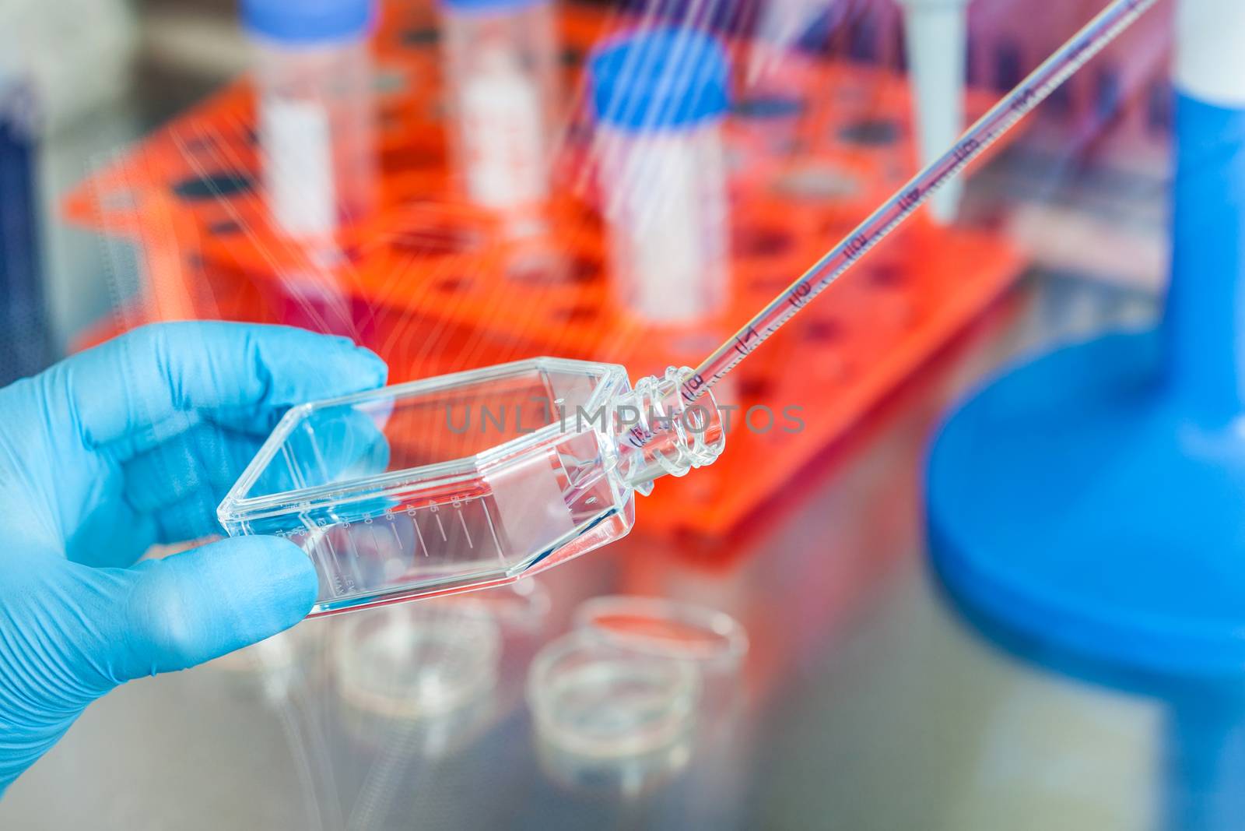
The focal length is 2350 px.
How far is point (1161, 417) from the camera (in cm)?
55.6
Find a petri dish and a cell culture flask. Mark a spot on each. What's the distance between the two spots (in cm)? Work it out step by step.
Petri dish: pixel (610, 698), depth ≈ 53.9 cm
Cell culture flask: pixel (467, 473), depth ≈ 43.6 cm
Gap across the image ≈ 6.0 cm
Depth gap = 53.9 − 43.6 = 10.3 cm
Distance = √(gap across the image² + depth gap²) = √(6.0² + 10.3²) = 11.9 cm
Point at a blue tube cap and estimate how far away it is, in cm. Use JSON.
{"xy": [660, 80], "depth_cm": 55.5}
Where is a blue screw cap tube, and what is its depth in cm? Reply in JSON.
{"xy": [664, 170], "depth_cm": 57.3}
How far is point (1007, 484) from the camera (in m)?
0.563
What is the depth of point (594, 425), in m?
0.444
